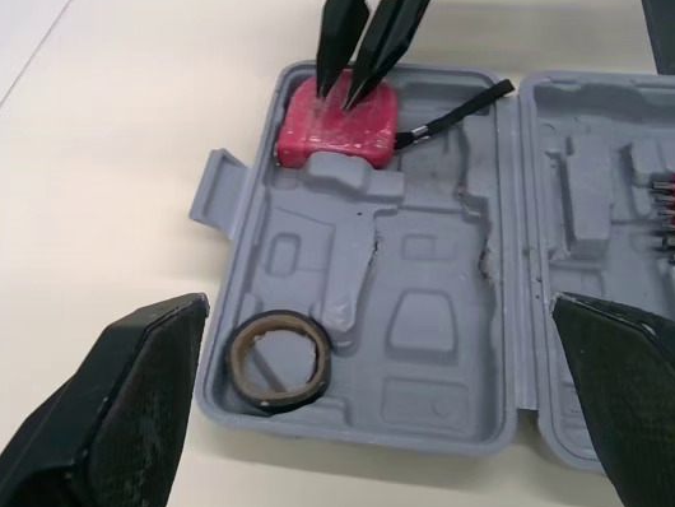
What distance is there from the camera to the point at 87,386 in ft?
0.21

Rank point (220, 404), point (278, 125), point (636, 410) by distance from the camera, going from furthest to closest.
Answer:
1. point (278, 125)
2. point (220, 404)
3. point (636, 410)

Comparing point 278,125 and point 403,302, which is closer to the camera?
point 403,302

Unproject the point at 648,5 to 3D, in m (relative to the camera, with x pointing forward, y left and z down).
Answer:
(0.322, -0.201, -0.160)

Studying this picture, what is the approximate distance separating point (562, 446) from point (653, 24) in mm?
280

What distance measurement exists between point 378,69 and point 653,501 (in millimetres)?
211

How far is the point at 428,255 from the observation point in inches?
9.22

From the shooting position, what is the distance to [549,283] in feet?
0.66

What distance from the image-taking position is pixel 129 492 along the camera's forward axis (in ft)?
0.21

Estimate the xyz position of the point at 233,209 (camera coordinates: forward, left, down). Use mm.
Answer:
(230, 47, -20)

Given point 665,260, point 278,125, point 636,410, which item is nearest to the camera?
point 636,410

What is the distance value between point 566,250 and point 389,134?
100 mm

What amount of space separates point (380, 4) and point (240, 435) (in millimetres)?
202

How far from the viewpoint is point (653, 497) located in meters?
0.07

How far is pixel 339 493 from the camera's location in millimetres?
188

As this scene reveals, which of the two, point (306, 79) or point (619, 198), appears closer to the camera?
point (619, 198)

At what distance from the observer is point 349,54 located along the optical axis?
0.837 ft

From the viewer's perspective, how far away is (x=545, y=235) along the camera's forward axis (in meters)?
0.21

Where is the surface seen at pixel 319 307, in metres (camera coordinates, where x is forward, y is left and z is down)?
(0.213, 0.008, 0.023)

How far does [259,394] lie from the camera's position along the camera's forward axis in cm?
19.3

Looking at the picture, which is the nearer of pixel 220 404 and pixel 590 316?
pixel 590 316

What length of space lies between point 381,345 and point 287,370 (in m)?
0.04

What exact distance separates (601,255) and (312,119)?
5.98 inches
